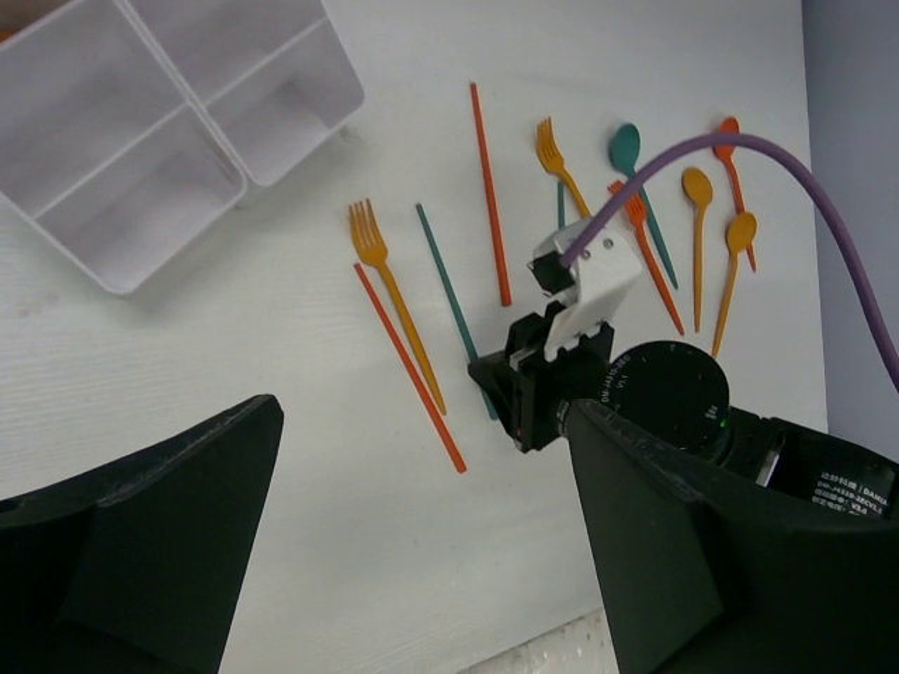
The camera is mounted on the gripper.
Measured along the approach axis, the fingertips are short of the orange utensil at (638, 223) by 34.8 centimeters.
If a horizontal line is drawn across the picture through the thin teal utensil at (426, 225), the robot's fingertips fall below it.
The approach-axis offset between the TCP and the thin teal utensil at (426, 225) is 26.7 centimeters.
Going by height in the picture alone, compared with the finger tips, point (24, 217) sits higher.
